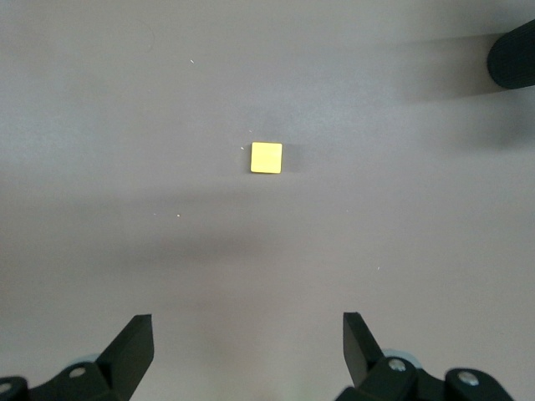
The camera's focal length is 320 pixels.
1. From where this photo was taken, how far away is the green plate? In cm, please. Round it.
Green plate not visible
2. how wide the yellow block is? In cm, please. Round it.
About 5 cm
